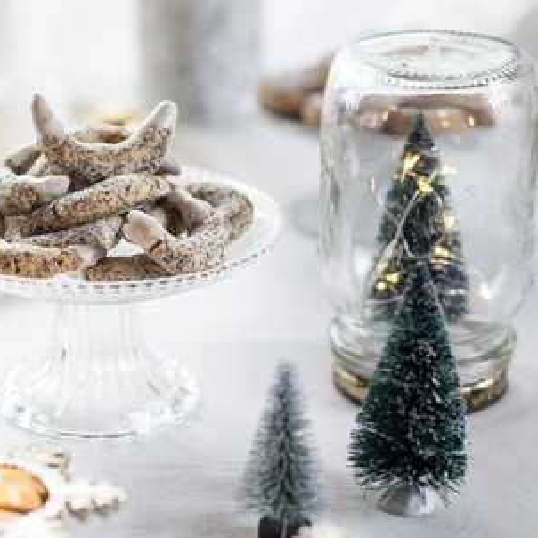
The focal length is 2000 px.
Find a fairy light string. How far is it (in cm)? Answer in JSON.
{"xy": [417, 232], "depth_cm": 103.5}
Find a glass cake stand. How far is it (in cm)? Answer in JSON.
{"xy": [88, 326], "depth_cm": 104.2}
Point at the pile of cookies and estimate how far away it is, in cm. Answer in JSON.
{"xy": [102, 207], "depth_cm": 96.9}
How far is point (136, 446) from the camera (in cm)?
100.5
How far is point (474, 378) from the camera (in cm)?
103.0
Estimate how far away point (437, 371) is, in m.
0.930
